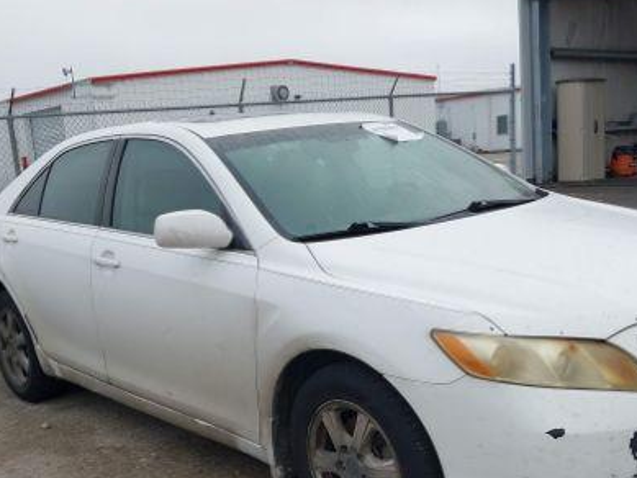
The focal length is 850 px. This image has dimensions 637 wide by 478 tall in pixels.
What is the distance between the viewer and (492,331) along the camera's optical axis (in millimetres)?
2545

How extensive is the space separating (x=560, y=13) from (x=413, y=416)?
1730 centimetres

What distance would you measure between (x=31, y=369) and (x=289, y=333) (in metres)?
2.48

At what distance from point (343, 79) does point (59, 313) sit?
28194mm

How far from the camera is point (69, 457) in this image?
4228 millimetres

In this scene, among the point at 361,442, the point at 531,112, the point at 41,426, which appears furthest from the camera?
the point at 531,112

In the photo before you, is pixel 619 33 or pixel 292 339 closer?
pixel 292 339

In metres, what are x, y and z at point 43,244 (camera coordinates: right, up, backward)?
(-1.46, -0.03, -4.56)

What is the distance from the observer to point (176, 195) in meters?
3.83

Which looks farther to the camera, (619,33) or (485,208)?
(619,33)

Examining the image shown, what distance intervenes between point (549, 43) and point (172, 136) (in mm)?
15458

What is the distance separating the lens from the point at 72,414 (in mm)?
4864

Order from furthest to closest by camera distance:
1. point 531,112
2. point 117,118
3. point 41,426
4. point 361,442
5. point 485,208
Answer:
point 117,118 > point 531,112 > point 41,426 > point 485,208 > point 361,442

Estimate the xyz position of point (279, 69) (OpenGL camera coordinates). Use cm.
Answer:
(-136, 585, -3004)

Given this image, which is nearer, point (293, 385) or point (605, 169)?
point (293, 385)

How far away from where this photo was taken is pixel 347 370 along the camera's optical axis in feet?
9.43

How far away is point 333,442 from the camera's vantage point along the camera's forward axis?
301 cm

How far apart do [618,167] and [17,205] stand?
16.5m

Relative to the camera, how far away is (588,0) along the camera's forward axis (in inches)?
749

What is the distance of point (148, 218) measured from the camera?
3.95 metres

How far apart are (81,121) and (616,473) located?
25.0m

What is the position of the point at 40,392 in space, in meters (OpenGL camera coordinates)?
(-1.65, -0.91, -5.03)

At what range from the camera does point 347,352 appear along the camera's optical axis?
2.82m
